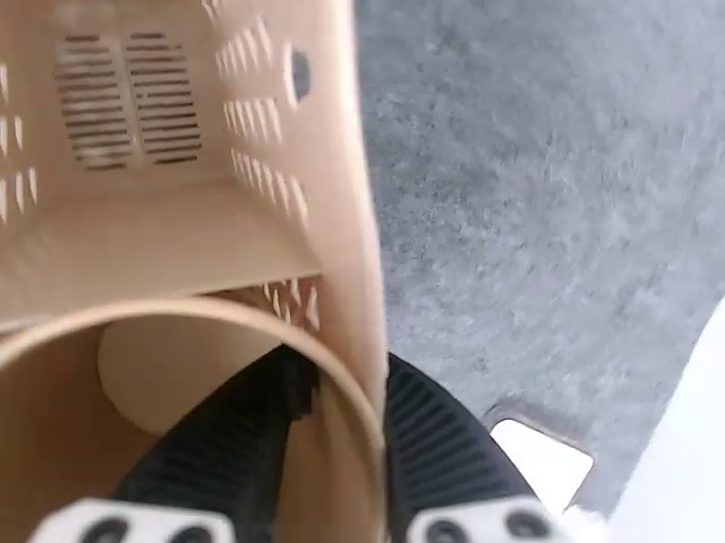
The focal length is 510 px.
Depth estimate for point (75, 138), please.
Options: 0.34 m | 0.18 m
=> 0.18 m
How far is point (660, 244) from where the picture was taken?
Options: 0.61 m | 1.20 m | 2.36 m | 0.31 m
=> 0.31 m
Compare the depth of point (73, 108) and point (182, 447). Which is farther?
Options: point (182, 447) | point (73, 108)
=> point (73, 108)
